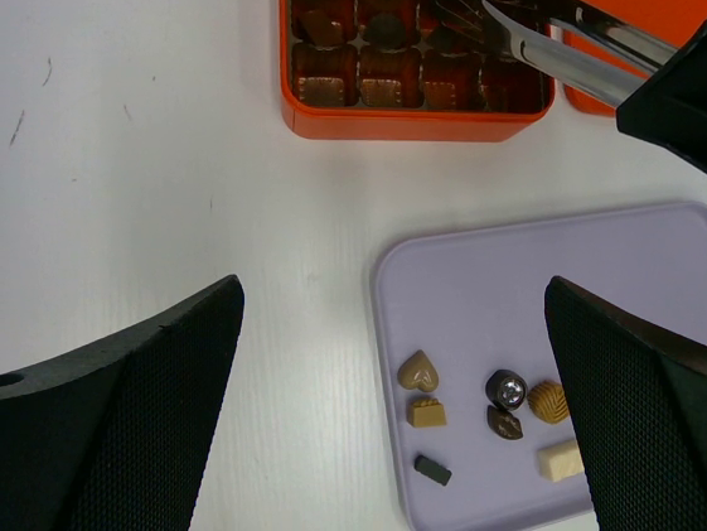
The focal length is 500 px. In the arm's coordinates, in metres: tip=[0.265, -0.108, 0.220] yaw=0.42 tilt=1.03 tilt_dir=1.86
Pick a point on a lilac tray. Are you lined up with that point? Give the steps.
Lilac tray: at (458, 297)
Where the gripper would land, going straight down: (330, 295)
Offset right in the picture ≈ 0.094 m
Offset up in the picture ≈ -0.001 m
Picture right, in the arm's axes = (cos(yaw), sin(yaw)) = (cos(0.42), sin(0.42)) = (0.913, 0.408)
Picture up, in the arm's axes = (-sin(yaw), cos(yaw)) = (-0.408, 0.913)
Move = offset right × picture right + offset up × picture up = 0.094 × (0.913, 0.408) + (-0.001) × (-0.408, 0.913) = (0.086, 0.037) m
Target = tip + move = (0.265, -0.108) + (0.086, 0.037) = (0.351, -0.071) m
Distance to move = √(0.086² + 0.037²) = 0.094 m
Lined up (within 0.02 m)? 0.094 ≥ 0.02, so no
